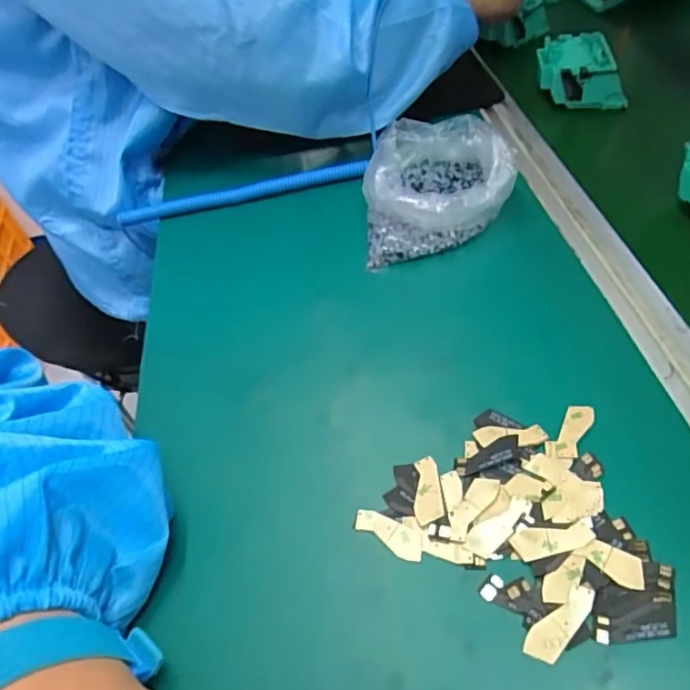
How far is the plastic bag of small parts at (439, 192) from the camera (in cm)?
42.6
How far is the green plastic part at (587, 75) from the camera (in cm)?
54.5
